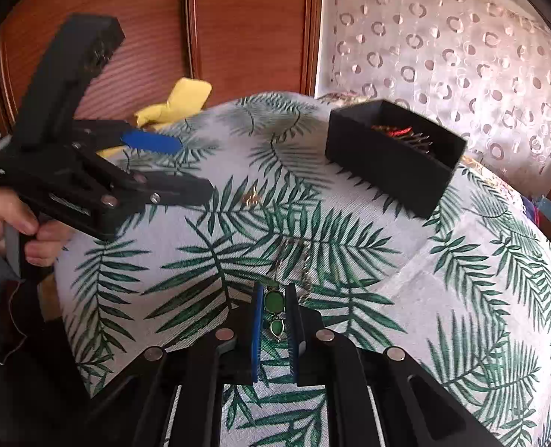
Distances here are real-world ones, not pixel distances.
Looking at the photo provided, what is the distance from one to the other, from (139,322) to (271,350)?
85mm

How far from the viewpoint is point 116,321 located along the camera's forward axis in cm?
11.6

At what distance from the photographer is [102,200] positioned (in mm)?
75

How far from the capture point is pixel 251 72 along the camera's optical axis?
91.1cm

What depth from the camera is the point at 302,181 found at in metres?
0.211

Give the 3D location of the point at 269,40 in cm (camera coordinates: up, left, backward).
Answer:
(89.1, 2.7, -85.0)

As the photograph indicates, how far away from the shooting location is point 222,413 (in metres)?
0.086

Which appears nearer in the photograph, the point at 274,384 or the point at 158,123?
the point at 274,384

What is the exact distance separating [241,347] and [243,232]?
0.340 feet

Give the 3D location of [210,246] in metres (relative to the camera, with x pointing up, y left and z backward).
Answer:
(-0.016, 0.047, -0.161)

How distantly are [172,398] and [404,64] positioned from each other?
2.220m

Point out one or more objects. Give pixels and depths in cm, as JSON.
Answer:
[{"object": "green pendant", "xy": [274, 301], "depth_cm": 11.6}]

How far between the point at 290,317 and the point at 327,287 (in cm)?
5.4

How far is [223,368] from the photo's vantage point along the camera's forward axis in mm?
65

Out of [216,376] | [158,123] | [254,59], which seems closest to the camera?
[216,376]

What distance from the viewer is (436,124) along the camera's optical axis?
214 mm

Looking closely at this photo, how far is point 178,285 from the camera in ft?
0.453

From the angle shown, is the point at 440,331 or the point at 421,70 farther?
the point at 421,70
